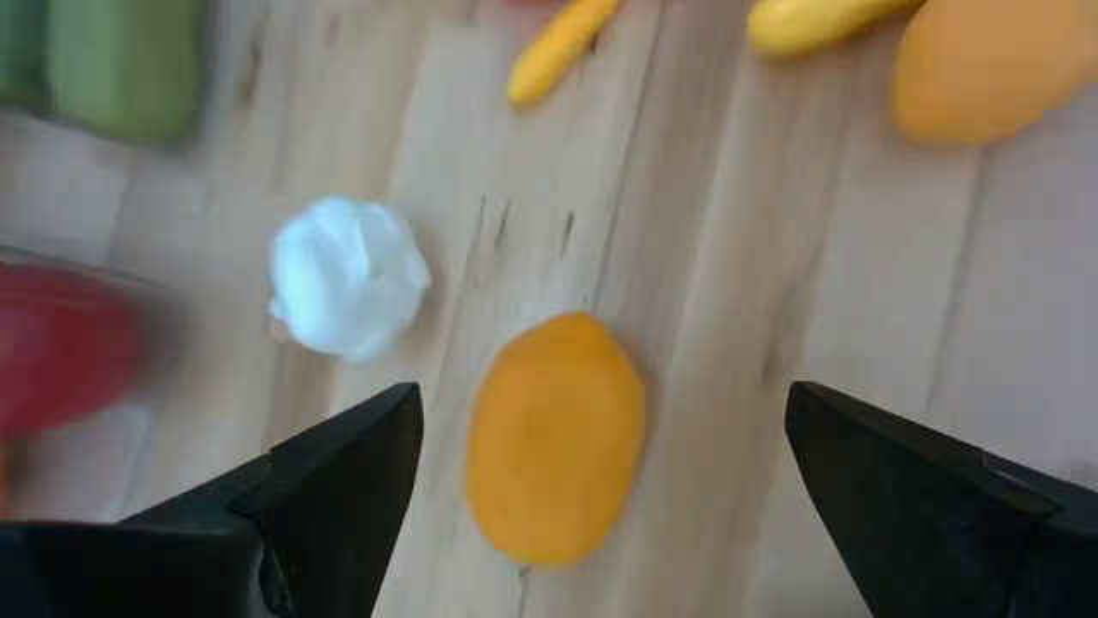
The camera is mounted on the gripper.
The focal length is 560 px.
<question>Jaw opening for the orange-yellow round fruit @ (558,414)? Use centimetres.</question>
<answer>5.2 cm.</answer>
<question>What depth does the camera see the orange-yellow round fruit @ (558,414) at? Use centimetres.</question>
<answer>16.2 cm.</answer>
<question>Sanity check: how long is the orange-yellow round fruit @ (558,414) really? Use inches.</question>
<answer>3.1 in.</answer>
